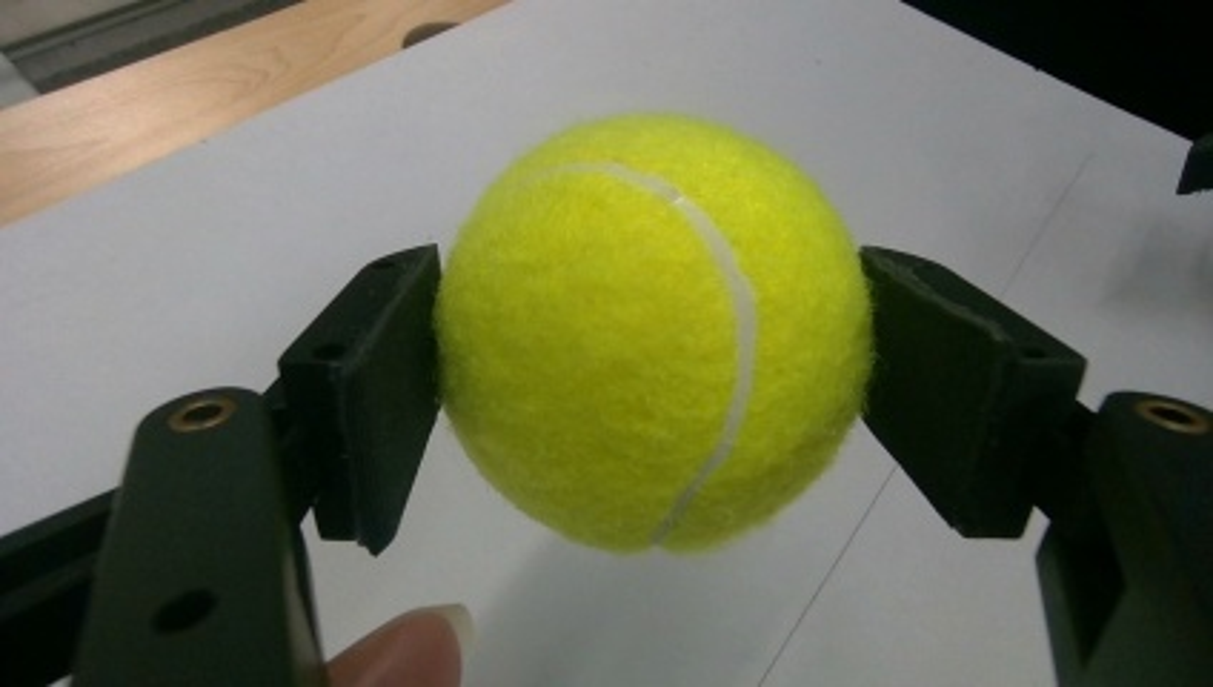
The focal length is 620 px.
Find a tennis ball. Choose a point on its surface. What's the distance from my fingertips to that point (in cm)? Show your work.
Where the fingertips would meet: at (633, 316), depth ≈ 10.8 cm
Tennis ball: at (653, 316), depth ≈ 8.1 cm
Forward = object depth − fingertip depth = 8.1 − 10.8 = -2.7 cm
Right of the fingertips ≈ 0.1 cm
Down from the fingertips ≈ 0.1 cm
Distance = √(forward² + right² + down²) = √((-2.7)² + 0.1² + 0.1²) = 2.7 cm
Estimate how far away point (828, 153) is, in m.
0.316
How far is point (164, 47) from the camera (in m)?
1.370
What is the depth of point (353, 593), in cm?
17.4
